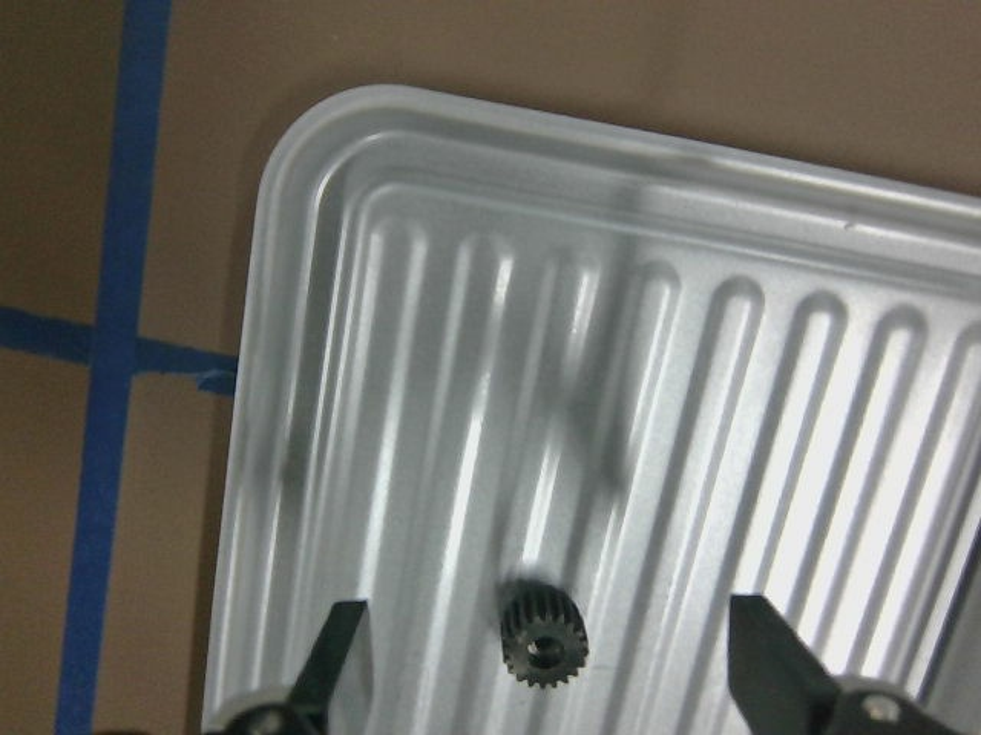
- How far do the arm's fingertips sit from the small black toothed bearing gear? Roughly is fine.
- around 14 millimeters
